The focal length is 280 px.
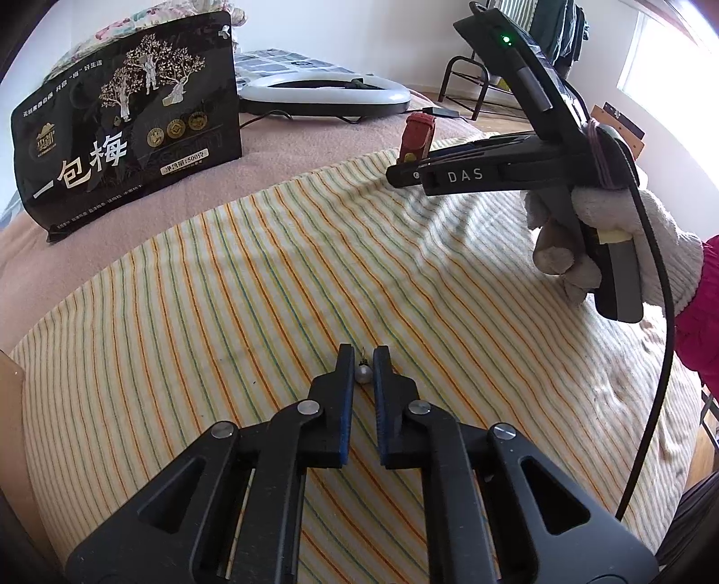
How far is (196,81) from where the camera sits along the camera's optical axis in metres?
0.151

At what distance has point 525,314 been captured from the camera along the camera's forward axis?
0.500ft

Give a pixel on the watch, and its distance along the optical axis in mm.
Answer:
[418, 133], 182 mm

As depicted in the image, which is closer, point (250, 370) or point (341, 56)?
point (250, 370)

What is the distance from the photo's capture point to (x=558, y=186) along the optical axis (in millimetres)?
99

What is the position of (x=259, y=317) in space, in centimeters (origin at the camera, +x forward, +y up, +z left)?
(13.0, -1.7, 5.0)

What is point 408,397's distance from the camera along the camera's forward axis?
0.082 m

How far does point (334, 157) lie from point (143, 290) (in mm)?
192

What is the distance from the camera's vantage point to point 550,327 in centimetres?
15.0

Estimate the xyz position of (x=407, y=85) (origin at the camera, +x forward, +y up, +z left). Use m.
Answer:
(1.578, 1.401, -0.333)

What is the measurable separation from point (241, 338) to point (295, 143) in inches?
8.20

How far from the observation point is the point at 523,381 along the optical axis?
0.126 m

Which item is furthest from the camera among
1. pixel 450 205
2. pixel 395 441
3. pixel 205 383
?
pixel 450 205

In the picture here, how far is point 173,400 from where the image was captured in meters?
0.098

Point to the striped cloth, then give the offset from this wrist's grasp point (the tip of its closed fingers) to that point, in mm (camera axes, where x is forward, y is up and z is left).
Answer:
(225, 315), offset (-3, 19, 68)

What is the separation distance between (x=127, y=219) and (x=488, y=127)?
1.790 meters

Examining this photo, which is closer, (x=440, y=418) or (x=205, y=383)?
(x=440, y=418)

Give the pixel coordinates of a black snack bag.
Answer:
(126, 135)

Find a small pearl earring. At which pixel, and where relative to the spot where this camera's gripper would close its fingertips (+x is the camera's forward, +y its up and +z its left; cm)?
(363, 374), offset (-1.3, -0.5, -0.1)

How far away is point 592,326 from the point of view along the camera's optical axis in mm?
155

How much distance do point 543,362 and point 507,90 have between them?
2084mm
